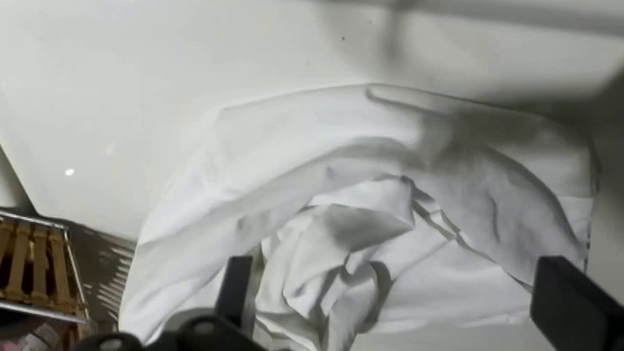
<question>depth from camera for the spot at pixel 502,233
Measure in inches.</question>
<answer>about 12.7 inches</answer>
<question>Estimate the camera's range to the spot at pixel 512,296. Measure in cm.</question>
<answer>about 38.3 centimetres</answer>
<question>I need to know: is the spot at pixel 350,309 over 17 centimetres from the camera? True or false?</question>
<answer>true</answer>
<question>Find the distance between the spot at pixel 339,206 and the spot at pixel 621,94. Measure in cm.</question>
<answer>about 17.3 centimetres</answer>
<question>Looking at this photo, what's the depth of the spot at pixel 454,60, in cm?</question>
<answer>about 30.4 centimetres</answer>
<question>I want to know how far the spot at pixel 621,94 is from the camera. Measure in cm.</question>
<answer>about 30.9 centimetres</answer>
